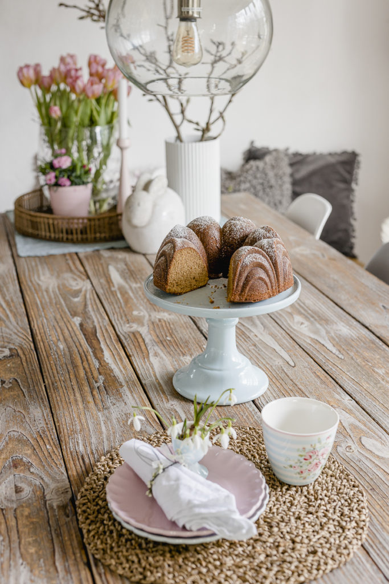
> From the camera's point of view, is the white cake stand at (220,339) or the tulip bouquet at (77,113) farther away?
tulip bouquet
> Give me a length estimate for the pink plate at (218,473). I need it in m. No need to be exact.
0.20
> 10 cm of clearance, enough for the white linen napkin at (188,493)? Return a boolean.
True
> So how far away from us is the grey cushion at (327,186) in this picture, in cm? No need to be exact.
330
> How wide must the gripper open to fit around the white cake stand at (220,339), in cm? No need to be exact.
23
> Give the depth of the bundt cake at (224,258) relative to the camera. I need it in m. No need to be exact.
1.56
